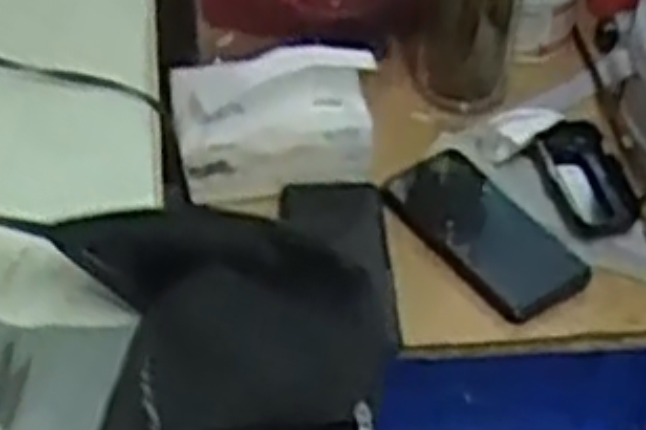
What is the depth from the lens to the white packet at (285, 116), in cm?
95.6
